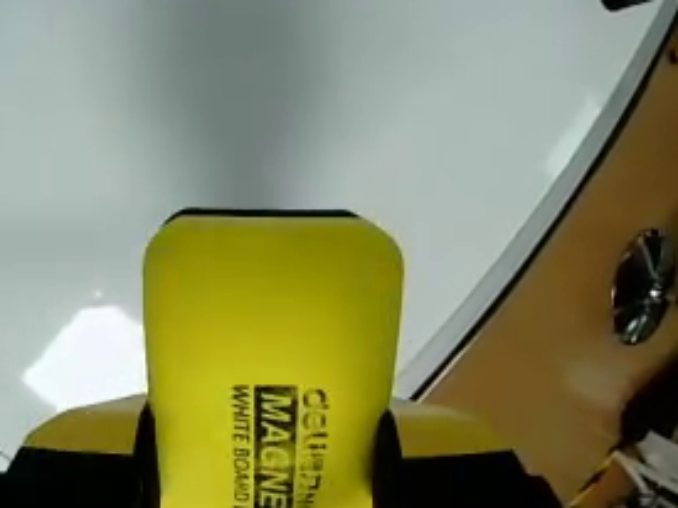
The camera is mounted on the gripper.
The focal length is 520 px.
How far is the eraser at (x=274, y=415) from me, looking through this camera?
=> about 0.089 metres
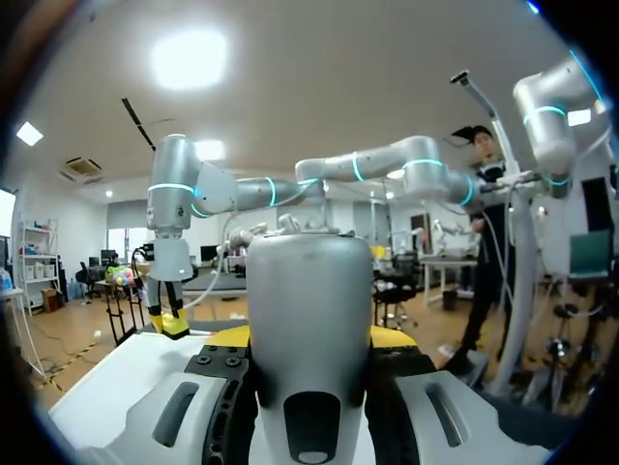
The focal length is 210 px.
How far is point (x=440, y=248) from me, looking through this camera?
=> about 3.144 metres
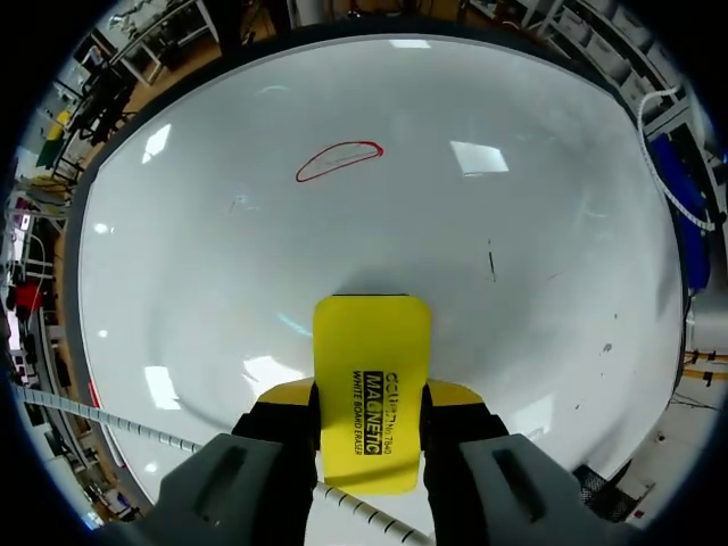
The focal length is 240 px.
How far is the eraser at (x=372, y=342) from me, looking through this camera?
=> about 0.089 metres
